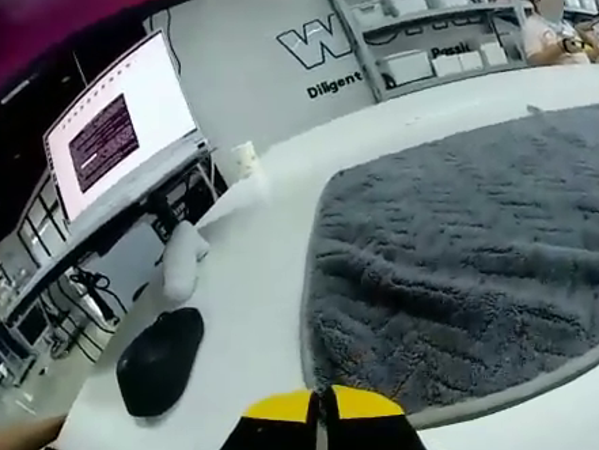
What distance separates the point at 530,229 from the camera? It's about 134 mm away.
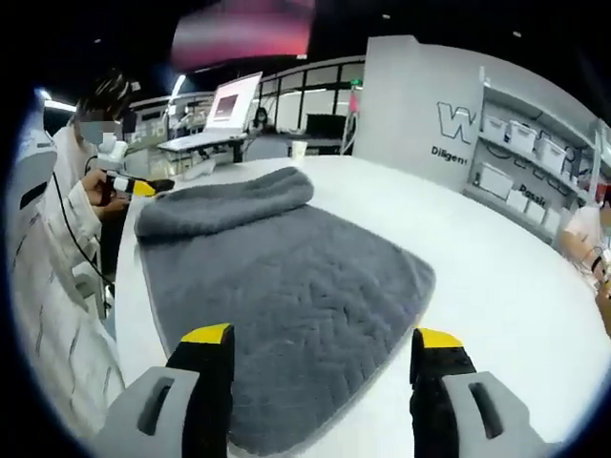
What distance separates the point at 389,103 from the camera? It's about 2227 mm away.
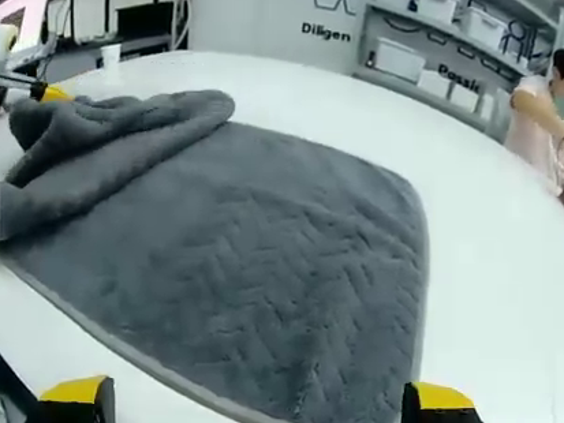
What distance separates the point at 290,403 from the camera? It's about 123 mm away.
